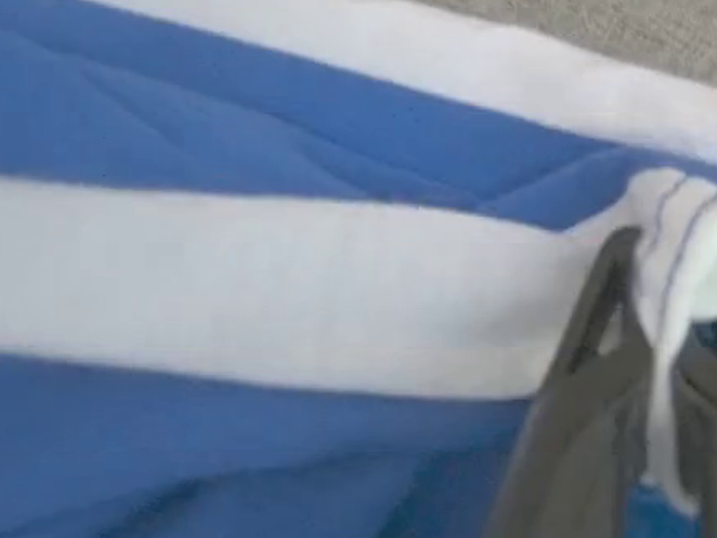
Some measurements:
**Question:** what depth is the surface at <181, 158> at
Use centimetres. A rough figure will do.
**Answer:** Its depth is about 11 cm.

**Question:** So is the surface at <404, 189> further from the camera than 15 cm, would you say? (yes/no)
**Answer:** no

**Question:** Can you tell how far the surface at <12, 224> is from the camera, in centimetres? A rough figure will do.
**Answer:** It's roughly 11 cm from the lens.

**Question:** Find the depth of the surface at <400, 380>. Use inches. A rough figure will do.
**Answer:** Close to 4 in.

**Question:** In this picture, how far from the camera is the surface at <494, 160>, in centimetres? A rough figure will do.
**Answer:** That's 11 cm.

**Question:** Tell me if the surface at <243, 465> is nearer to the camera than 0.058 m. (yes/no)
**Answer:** no

